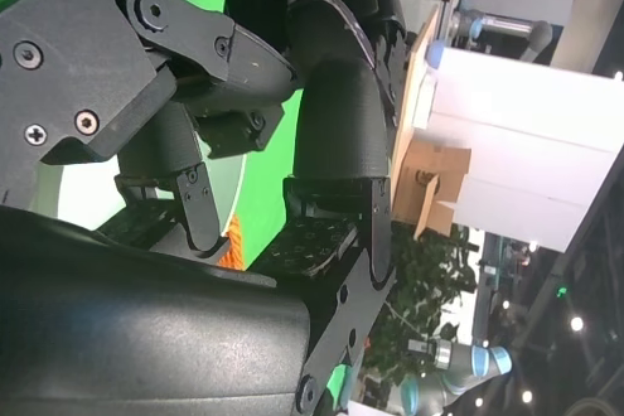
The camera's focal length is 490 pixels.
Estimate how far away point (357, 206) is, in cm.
15.8
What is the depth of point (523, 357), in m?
5.10
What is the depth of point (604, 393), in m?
4.53
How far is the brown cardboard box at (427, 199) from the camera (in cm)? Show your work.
Actual span ~ 45.9 cm
Edge pixels: (419, 235), (439, 147)
Span in pixels = sqrt((439 - 419)**2 + (235 - 147)**2) = 90 px
Distance = focal length * actual span / span in pixels = 490 * 45.9 / 90 = 249.9 cm
